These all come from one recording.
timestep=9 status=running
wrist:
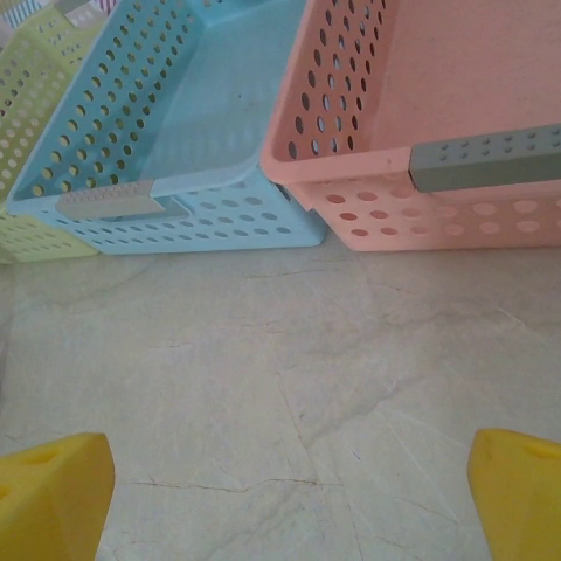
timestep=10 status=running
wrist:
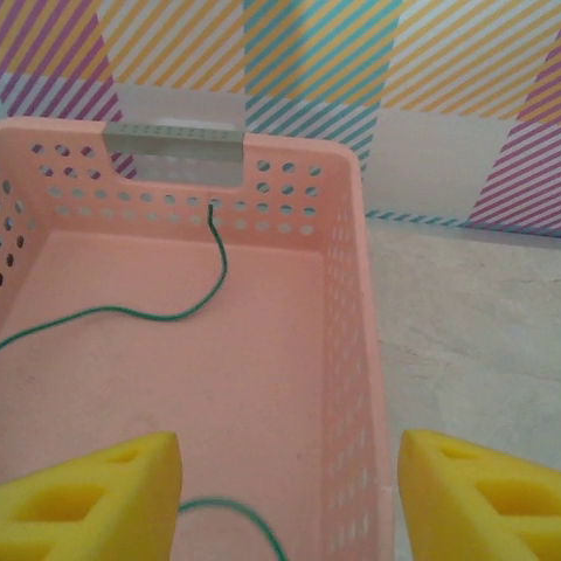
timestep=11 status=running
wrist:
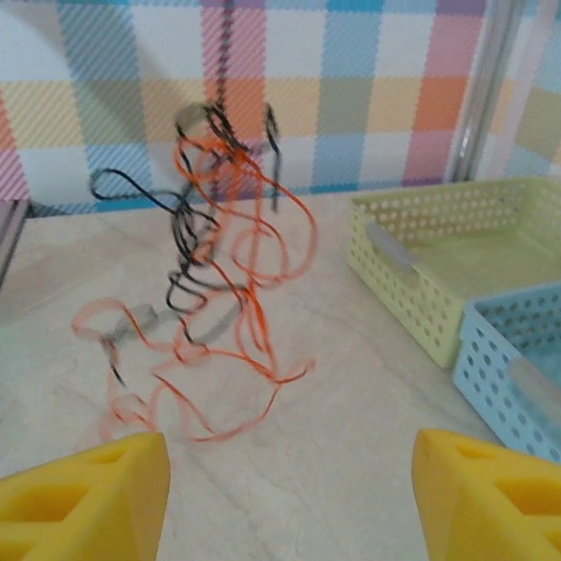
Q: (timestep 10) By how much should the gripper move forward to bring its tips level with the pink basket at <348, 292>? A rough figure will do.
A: 127 millimeters more.
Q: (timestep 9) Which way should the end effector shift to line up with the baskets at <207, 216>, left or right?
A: From what I can see, left.
